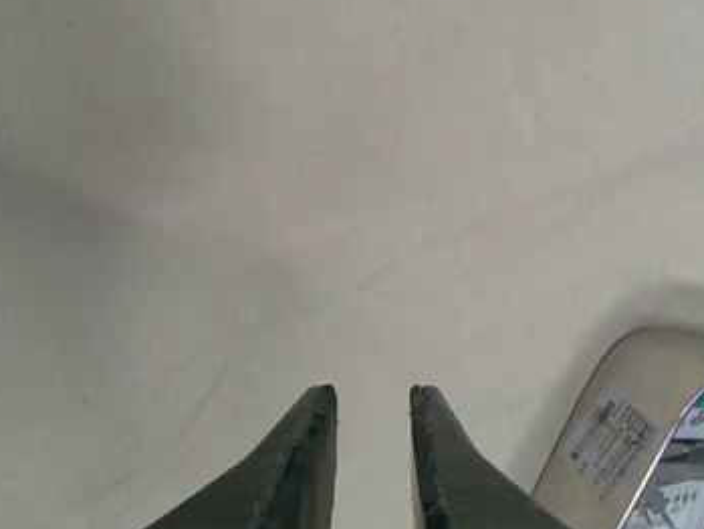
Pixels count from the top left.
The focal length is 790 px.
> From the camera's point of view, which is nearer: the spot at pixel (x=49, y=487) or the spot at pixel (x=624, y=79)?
the spot at pixel (x=49, y=487)
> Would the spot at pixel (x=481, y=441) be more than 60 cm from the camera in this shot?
no
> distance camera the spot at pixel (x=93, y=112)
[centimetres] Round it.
18 cm
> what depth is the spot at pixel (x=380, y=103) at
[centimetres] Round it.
21 cm
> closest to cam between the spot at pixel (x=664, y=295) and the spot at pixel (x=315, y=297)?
the spot at pixel (x=315, y=297)
